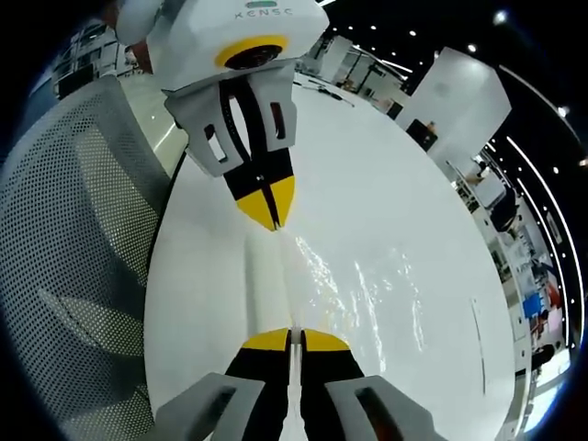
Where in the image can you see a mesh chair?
[64,230]

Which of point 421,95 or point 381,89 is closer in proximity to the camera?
point 421,95

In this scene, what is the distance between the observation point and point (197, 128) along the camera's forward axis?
97mm

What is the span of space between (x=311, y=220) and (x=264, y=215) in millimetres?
102

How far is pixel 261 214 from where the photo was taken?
157 millimetres

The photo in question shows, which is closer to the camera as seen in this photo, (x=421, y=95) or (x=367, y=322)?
(x=367, y=322)

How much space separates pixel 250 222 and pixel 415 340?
0.270 metres

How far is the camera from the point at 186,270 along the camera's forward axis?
0.515 ft

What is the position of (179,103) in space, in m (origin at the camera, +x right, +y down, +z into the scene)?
(-0.067, -0.075, 0.078)

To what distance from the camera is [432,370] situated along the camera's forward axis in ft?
0.575

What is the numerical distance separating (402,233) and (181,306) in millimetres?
350

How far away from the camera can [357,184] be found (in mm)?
346

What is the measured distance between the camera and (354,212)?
0.958 feet

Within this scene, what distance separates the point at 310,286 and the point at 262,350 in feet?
0.399

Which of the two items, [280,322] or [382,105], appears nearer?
[280,322]

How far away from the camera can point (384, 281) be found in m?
0.235

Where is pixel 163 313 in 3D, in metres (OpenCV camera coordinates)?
(-0.113, 0.070, 0.127)

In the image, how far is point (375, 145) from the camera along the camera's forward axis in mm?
547
